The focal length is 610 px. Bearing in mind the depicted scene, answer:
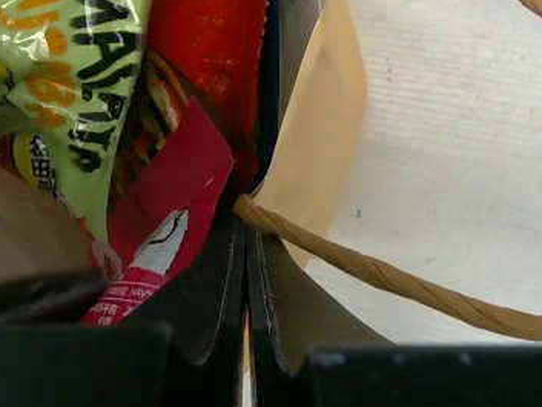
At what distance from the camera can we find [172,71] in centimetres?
13.9

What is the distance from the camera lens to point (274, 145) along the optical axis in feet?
0.462

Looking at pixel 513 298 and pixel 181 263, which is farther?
pixel 513 298

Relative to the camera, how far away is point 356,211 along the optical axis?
322mm

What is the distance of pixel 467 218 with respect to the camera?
0.312 m

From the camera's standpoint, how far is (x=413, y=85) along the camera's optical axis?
1.028 feet

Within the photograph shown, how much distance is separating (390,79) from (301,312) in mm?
248

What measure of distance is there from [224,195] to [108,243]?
36 mm

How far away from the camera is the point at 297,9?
13.7cm

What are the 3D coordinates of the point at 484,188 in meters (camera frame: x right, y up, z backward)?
(0.108, 0.008, -0.310)

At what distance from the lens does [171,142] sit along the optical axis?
14.0cm

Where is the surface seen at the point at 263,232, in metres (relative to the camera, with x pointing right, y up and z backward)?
(-0.002, -0.006, -0.129)

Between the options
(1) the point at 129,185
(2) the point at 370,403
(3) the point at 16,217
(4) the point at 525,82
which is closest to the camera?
(2) the point at 370,403

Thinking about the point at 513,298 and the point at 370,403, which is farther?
the point at 513,298

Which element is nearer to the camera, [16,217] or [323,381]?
[323,381]

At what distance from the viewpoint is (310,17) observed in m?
0.134

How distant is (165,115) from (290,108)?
30mm

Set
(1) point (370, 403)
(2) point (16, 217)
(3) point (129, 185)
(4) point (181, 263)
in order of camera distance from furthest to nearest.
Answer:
(2) point (16, 217), (3) point (129, 185), (4) point (181, 263), (1) point (370, 403)

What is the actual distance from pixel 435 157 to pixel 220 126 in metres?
0.198

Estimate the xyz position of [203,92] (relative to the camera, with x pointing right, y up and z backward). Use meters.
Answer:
(-0.016, 0.026, -0.140)

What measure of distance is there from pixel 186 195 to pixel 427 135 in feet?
0.666

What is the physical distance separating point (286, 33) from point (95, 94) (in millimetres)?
49

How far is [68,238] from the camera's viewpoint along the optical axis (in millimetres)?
193
